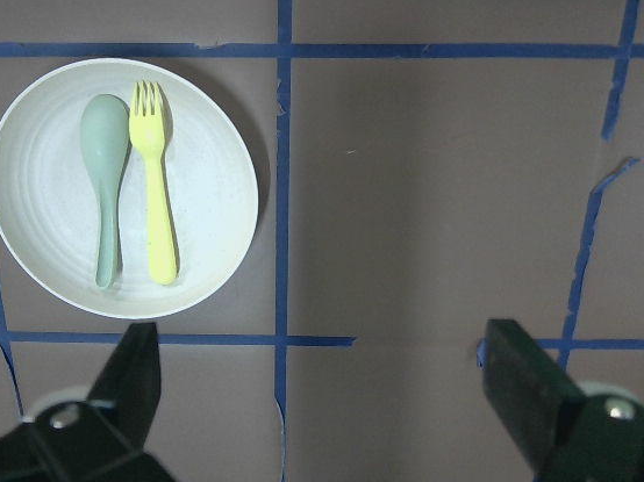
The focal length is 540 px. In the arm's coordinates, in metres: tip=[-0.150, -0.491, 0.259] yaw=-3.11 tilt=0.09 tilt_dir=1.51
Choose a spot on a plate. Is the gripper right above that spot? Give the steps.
Plate: at (208, 192)
Spot straight below the gripper: (306, 153)
Offset right in the image ≈ -0.075 m
Offset up in the image ≈ -0.030 m
Image right, in the arm's axes = (cos(yaw), sin(yaw)) = (cos(-3.11), sin(-3.11)) = (-1.000, -0.032)
Image up, in the arm's axes = (-sin(yaw), cos(yaw)) = (0.032, -1.000)
Move = offset right · image right + offset up · image up = -0.075 · (-1.000, -0.032) + (-0.030) · (0.032, -1.000) = (0.074, 0.032) m
New position = tip + move = (-0.150, -0.491) + (0.074, 0.032) = (-0.076, -0.459) m
Distance to move = √(0.074² + 0.032²) = 0.081 m
Lined up (within 0.02 m)? 0.081 ≥ 0.02, so no
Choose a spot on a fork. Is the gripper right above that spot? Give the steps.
Fork: at (158, 203)
Spot straight below the gripper: (306, 153)
Offset right in the image ≈ -0.111 m
Offset up in the image ≈ -0.036 m
Image right, in the arm's axes = (cos(yaw), sin(yaw)) = (cos(-3.11), sin(-3.11)) = (-1.000, -0.032)
Image up, in the arm's axes = (-sin(yaw), cos(yaw)) = (0.032, -1.000)
Move = offset right · image right + offset up · image up = -0.111 · (-1.000, -0.032) + (-0.036) · (0.032, -1.000) = (0.110, 0.040) m
New position = tip + move = (-0.150, -0.491) + (0.110, 0.040) = (-0.040, -0.451) m
Distance to move = √(0.110² + 0.040²) = 0.117 m
Lined up (within 0.02 m)? 0.117 ≥ 0.02, so no
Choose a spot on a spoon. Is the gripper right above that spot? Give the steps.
Spoon: at (106, 180)
Spot straight below the gripper: (306, 153)
Offset right in the image ≈ -0.148 m
Offset up in the image ≈ -0.016 m
Image right, in the arm's axes = (cos(yaw), sin(yaw)) = (cos(-3.11), sin(-3.11)) = (-1.000, -0.032)
Image up, in the arm's axes = (-sin(yaw), cos(yaw)) = (0.032, -1.000)
Move = offset right · image right + offset up · image up = -0.148 · (-1.000, -0.032) + (-0.016) · (0.032, -1.000) = (0.147, 0.021) m
New position = tip + move = (-0.150, -0.491) + (0.147, 0.021) = (-0.003, -0.470) m
Distance to move = √(0.147² + 0.021²) = 0.148 m
Lined up (within 0.02 m)? 0.148 ≥ 0.02, so no
